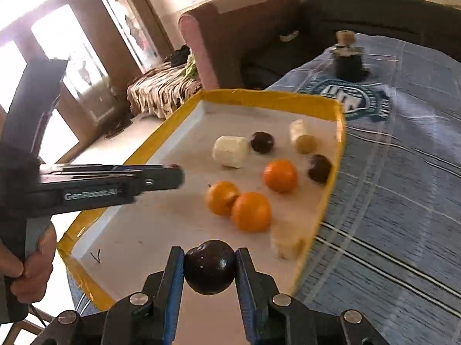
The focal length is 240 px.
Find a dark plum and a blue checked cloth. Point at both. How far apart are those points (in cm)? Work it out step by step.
Dark plum: at (210, 266), depth ≈ 10.7 cm
Blue checked cloth: at (404, 177), depth ≈ 18.9 cm
Gap in the image plane ≈ 21.6 cm
Depth gap = 18.9 - 10.7 = 8.2 cm
Distance = √(gap in the image plane² + depth gap²) = √(21.6² + 8.2²) = 23.1 cm
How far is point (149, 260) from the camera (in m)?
0.234
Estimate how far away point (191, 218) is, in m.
0.253
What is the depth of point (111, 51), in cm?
245.5
